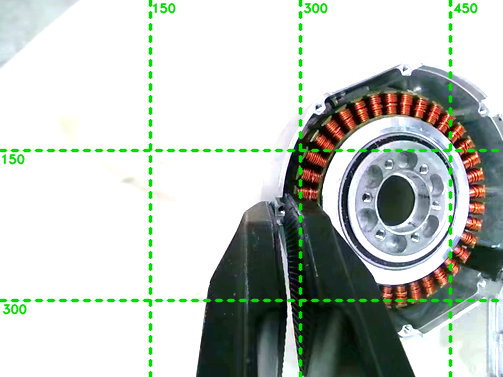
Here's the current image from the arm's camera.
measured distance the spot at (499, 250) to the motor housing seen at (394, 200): 4.4 cm.
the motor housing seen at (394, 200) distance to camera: 11.7 cm.
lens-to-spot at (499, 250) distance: 11.8 cm.
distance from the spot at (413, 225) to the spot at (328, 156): 4.4 cm.
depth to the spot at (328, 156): 11.0 cm.
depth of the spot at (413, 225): 12.0 cm.
